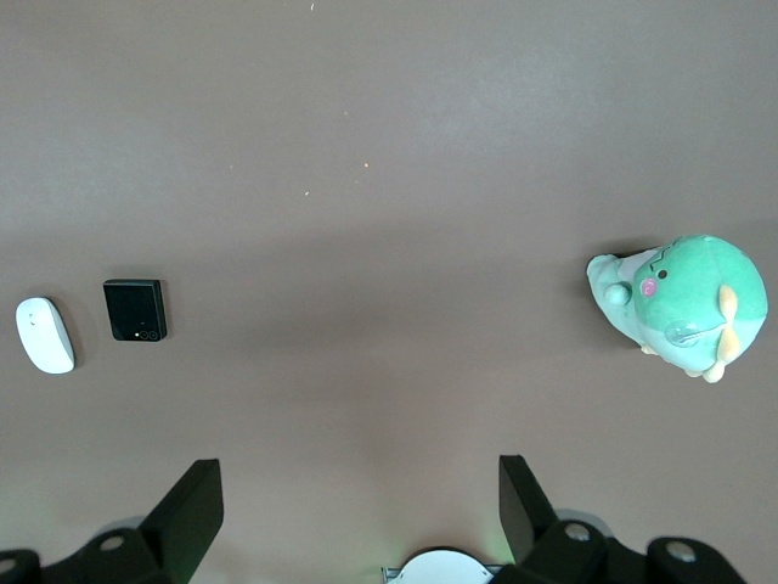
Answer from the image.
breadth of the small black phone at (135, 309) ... 7.6 cm
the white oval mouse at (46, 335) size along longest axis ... 11.2 cm
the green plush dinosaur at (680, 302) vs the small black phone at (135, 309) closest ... the green plush dinosaur
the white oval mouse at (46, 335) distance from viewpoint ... 65.3 cm
